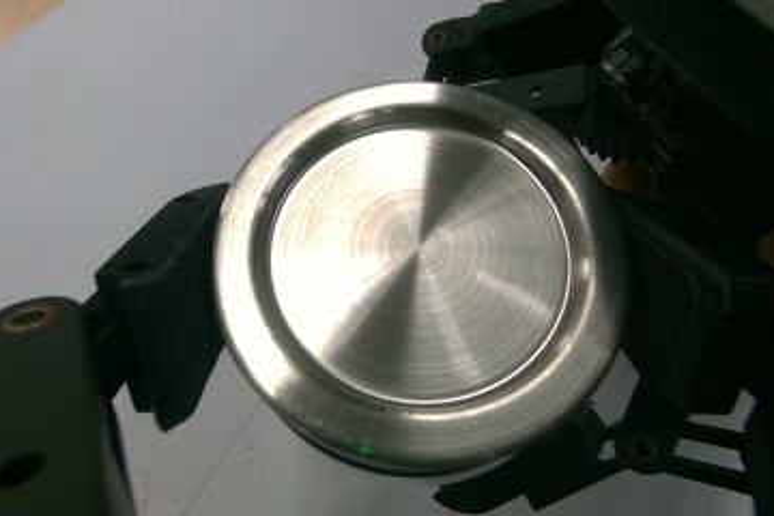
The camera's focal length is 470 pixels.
Teleop here, how wide is the lid so I can set the jaws?
Approx. 7.1 cm.
